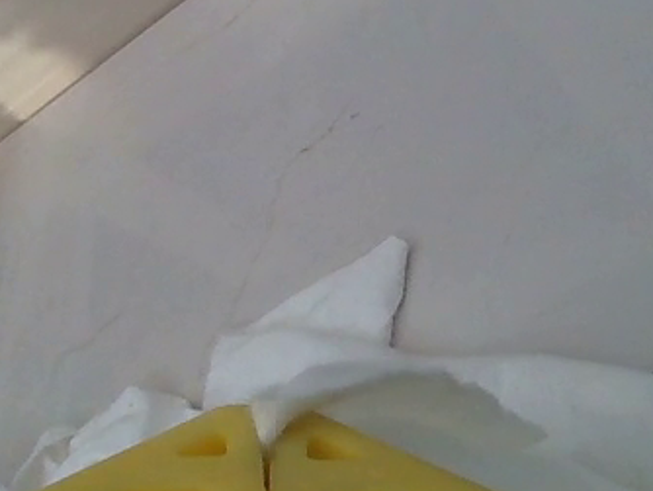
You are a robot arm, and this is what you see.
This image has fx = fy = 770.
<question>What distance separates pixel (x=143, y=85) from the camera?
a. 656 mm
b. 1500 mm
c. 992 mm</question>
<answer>a. 656 mm</answer>
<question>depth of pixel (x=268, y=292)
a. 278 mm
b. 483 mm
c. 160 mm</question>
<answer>b. 483 mm</answer>
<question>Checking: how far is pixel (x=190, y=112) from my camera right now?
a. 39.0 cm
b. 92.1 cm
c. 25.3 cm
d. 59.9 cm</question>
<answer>d. 59.9 cm</answer>
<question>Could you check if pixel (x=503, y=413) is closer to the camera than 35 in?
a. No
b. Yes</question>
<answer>b. Yes</answer>
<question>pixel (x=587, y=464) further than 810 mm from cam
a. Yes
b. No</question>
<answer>b. No</answer>
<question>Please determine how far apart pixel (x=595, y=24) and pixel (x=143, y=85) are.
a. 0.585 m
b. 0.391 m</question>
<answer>b. 0.391 m</answer>
